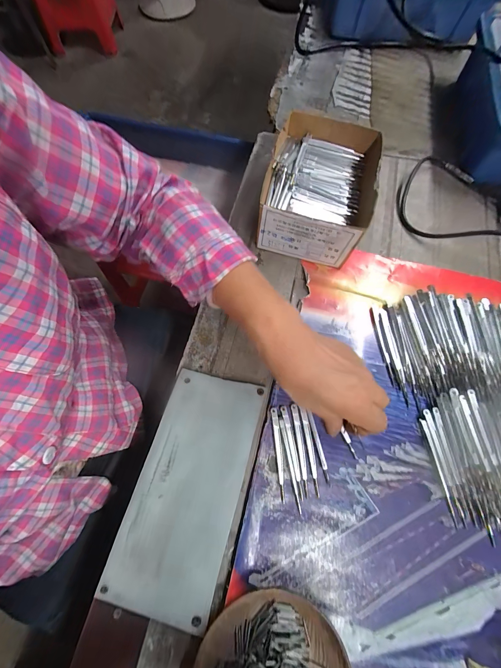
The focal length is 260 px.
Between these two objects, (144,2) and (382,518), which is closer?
(382,518)

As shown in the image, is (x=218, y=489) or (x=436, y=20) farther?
(x=436, y=20)

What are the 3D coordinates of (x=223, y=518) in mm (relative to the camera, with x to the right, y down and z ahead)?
(-24, 162, 226)

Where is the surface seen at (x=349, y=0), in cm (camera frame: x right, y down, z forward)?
(17.1, -57.3, 44.2)

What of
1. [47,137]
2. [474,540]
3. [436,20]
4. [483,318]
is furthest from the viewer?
[436,20]

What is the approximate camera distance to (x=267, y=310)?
0.212 meters

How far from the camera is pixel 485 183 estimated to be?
36.4cm

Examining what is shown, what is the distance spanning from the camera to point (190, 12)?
148.7 cm

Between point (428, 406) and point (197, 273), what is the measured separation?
0.273m

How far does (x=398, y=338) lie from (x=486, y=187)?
28.1cm

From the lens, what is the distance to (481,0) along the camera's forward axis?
1.357ft

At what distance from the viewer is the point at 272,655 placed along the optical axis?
0.661 feet

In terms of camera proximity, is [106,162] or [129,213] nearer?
[106,162]

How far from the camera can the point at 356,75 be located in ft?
1.482

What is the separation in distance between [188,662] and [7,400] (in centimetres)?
25.1

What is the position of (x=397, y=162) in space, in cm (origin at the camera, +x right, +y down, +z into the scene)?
(22.4, -26.1, 39.0)

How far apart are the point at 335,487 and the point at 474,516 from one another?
0.128 metres

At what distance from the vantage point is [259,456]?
0.255 meters

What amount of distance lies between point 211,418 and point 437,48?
0.711m

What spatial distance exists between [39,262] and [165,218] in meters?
0.103

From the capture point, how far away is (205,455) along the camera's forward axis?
24.7 cm

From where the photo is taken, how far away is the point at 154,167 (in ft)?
0.791

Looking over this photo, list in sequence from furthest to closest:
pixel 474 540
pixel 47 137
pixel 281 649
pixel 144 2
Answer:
pixel 144 2
pixel 474 540
pixel 281 649
pixel 47 137
